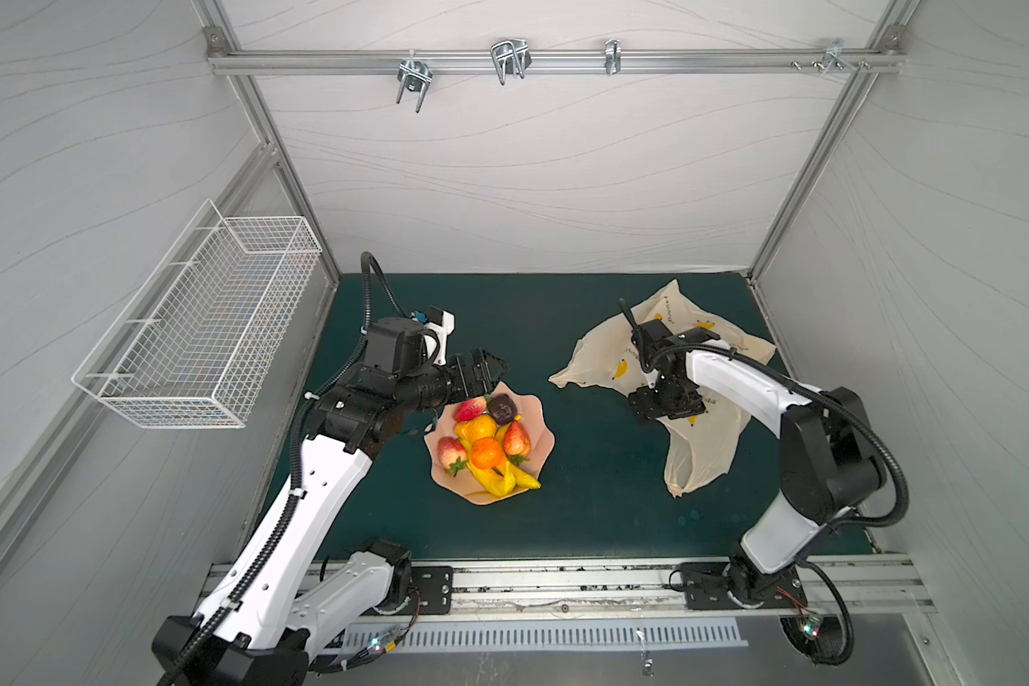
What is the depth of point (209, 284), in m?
0.743
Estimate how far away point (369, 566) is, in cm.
61.6
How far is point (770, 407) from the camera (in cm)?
52.4
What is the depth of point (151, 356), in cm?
62.4
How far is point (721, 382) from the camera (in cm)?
60.3
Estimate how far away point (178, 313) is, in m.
0.676
